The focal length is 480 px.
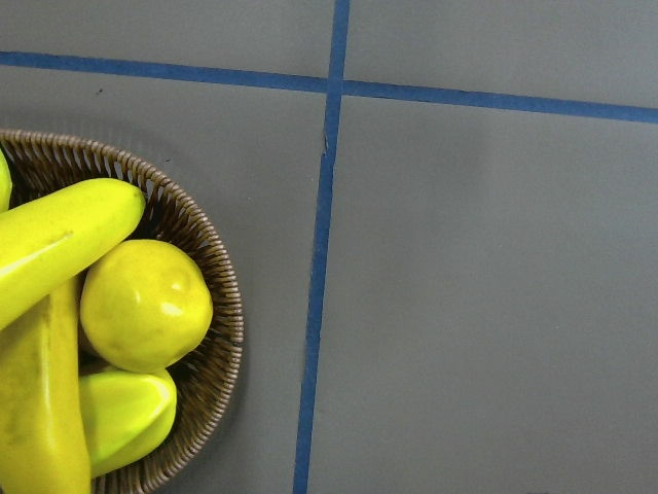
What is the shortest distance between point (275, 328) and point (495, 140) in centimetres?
20.0

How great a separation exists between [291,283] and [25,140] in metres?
0.183

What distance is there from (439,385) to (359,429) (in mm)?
65

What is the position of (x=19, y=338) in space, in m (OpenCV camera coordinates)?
(-0.149, 0.044, 0.227)

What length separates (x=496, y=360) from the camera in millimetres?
336

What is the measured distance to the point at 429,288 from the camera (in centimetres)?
33.3

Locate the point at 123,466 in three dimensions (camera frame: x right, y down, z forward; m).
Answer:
(-0.128, 0.137, 0.294)

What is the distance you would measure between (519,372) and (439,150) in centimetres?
16.6

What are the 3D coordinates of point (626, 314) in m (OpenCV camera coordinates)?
(0.210, 0.049, 0.336)

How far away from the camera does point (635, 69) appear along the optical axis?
32.8 cm

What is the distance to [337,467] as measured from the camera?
1.104ft

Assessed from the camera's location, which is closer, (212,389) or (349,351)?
(212,389)

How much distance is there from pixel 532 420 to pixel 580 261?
118mm

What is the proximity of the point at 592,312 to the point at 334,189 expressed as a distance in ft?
0.662

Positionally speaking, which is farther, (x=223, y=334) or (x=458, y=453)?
(x=458, y=453)

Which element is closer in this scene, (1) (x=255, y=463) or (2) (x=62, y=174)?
(2) (x=62, y=174)

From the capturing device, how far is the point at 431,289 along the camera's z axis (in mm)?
333

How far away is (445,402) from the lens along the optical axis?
0.337 metres

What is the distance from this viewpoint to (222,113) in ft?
1.061

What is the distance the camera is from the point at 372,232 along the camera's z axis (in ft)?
1.081

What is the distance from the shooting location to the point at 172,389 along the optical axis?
28.6cm
